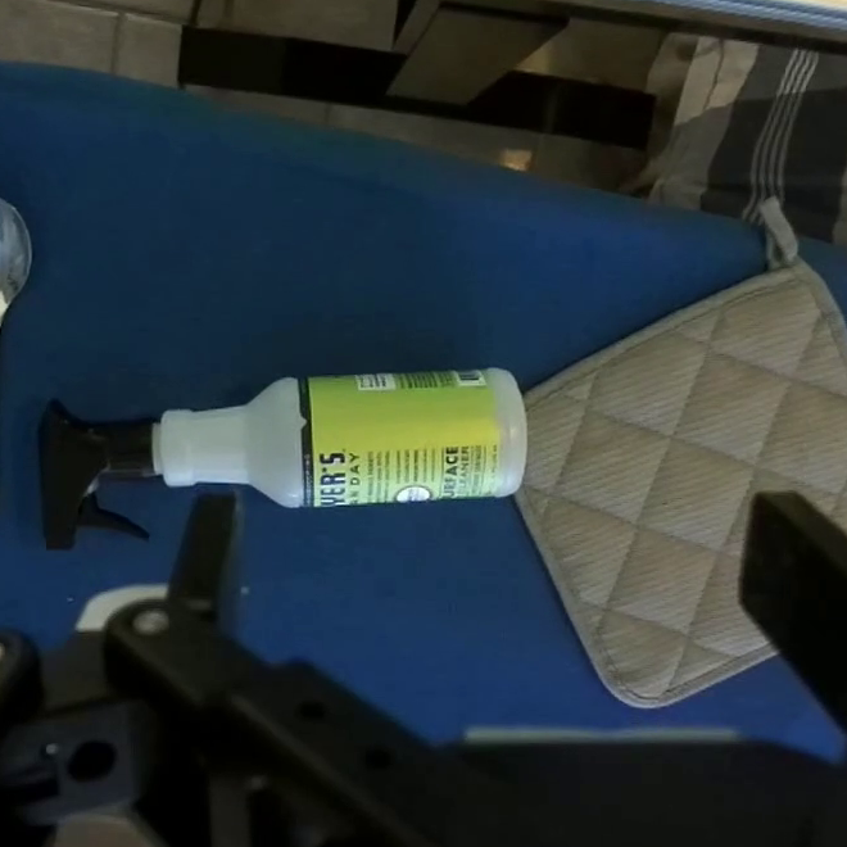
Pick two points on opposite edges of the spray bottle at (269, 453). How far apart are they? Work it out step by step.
Physical size ~ 24.6 cm
Opposite edges: (42, 477), (526, 428)
Size in the image = sqrt((526 - 42)**2 + (477 - 428)**2) = 486 px
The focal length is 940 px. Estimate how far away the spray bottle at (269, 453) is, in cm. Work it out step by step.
Depth = focal length * physical size / size in the image = 940 * 24.6 / 486 = 47.6 cm
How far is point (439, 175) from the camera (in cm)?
51.3
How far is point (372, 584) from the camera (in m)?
0.540
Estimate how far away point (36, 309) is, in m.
0.509
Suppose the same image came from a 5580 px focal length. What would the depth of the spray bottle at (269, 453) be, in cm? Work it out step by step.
Depth = focal length * physical size / size in the image = 5580 * 24.6 / 486 = 282.4 cm
